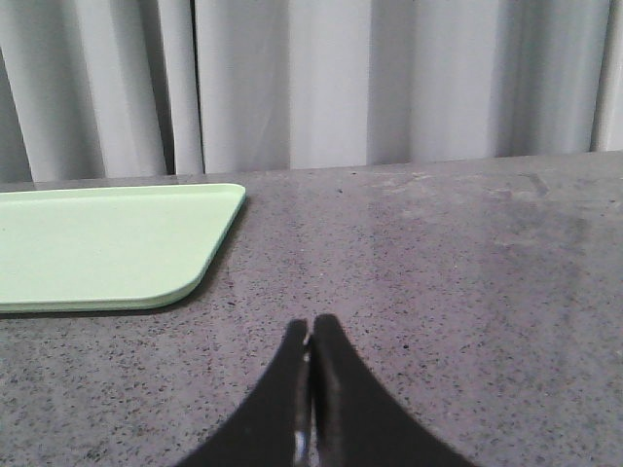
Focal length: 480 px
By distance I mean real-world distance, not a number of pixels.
Going straight from point x=251, y=150 to point x=246, y=223 covers 8.8 inches.
The camera is separated from point x=249, y=385 by 10.0 inches.
The direct distance between point x=466, y=72 and point x=278, y=261 works out to 15.4 inches.
From the lens, point x=246, y=223 is about 18.9 inches away.
Point x=249, y=385 lies at a distance from point x=561, y=235 of about 11.6 inches.
